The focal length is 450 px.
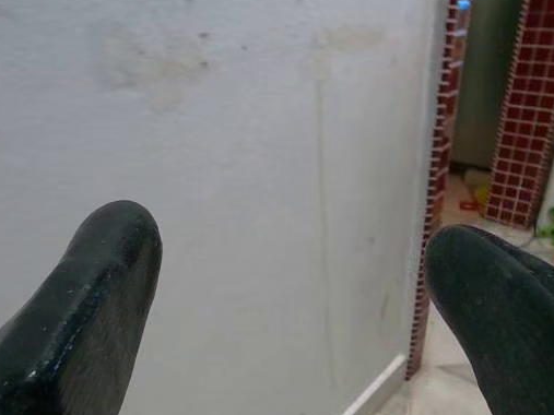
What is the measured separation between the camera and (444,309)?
10.0 cm

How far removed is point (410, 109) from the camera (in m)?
0.768

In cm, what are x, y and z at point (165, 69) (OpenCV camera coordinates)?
(-10.3, -12.7, 41.0)

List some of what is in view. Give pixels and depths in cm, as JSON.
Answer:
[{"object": "grey wall", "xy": [247, 121], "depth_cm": 50.1}]

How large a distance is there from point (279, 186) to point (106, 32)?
0.278 metres

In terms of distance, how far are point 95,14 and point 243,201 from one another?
25.3 centimetres

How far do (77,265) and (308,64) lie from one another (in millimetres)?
517

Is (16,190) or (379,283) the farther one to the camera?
(379,283)

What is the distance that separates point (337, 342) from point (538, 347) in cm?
77.5

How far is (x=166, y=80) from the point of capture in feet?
1.357

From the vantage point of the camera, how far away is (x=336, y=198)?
677mm

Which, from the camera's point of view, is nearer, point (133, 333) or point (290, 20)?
point (133, 333)

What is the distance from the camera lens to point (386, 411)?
0.996 meters

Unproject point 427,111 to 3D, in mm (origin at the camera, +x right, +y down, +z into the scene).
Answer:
(271, -172, 807)

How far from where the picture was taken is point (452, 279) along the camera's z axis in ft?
0.317

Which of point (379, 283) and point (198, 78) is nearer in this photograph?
point (198, 78)

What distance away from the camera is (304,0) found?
51.3cm

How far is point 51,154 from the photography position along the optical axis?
356 millimetres
